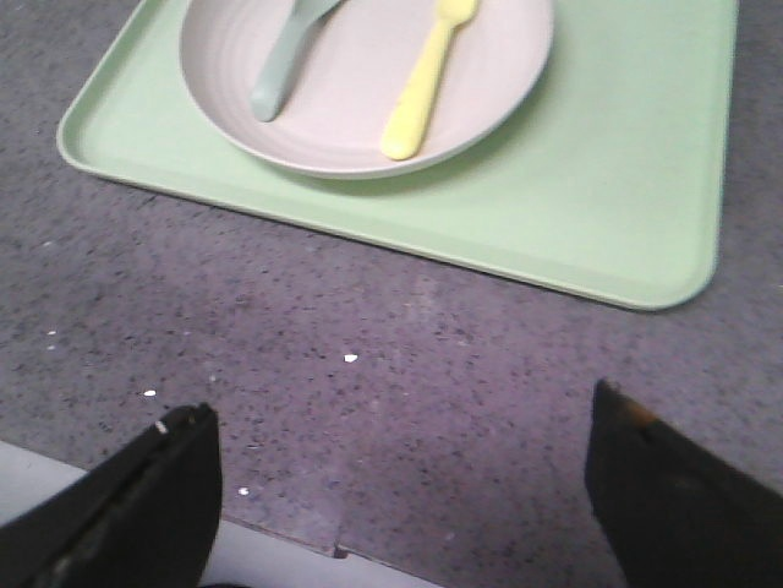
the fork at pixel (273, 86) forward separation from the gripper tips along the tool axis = 12 inches
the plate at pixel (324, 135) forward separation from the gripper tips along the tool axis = 11 inches
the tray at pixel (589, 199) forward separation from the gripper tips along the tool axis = 9 inches
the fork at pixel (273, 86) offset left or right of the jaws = left: 3 inches
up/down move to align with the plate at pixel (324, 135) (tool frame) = up: 1 inch
